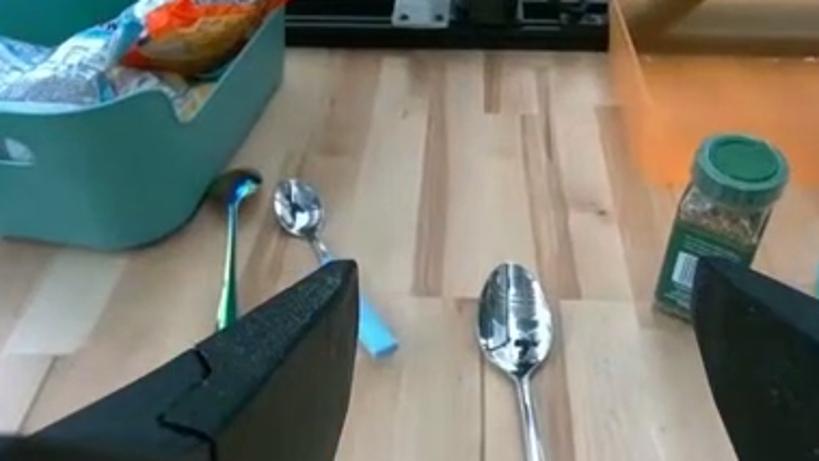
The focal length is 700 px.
Give the lateral move that would center the gripper on the teal-handled spoon located at <234, 187>.
=> 163 mm to the left
How far apart sideways are the gripper tips and the teal bin located at <104, 191>, and in what direction?
=> 212 mm to the left
How far past the fingertips, in the pointing direction, is the teal-handled spoon located at <234, 187>?
=> about 332 mm
